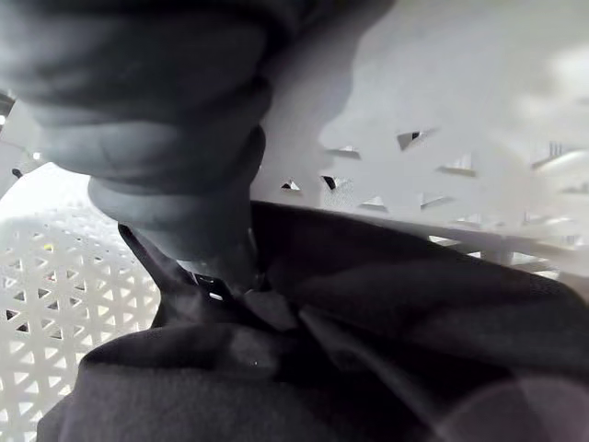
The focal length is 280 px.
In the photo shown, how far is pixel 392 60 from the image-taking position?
5.2cm

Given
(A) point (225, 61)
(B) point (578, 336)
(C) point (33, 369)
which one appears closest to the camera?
(A) point (225, 61)

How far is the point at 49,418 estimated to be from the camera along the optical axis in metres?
0.113

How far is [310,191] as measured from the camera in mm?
82

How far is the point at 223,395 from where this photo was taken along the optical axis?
7.7cm

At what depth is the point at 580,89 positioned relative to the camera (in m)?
0.049

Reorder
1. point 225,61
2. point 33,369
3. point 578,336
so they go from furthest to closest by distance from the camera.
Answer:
point 33,369 → point 578,336 → point 225,61

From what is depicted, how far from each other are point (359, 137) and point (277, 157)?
0.072 feet

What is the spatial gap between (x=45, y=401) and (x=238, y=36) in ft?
0.658

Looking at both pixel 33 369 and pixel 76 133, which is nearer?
pixel 76 133

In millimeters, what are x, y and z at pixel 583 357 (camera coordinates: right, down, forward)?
(80, 34, 72)

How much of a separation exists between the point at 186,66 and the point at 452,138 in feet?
0.186

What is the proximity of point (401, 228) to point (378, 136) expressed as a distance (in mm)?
33

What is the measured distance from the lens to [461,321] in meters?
0.081

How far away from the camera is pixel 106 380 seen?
85mm

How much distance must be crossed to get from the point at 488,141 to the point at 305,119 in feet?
0.135

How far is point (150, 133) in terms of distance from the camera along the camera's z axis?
48 mm

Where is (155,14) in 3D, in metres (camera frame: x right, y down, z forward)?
(-0.017, -0.029, 0.036)

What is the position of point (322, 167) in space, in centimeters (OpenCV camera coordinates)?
(1.0, -1.7, 7.5)

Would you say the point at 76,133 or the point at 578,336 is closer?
the point at 76,133

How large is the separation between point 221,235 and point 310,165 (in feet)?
0.100

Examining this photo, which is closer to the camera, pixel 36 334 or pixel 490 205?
pixel 490 205

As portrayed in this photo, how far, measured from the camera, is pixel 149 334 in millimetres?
98
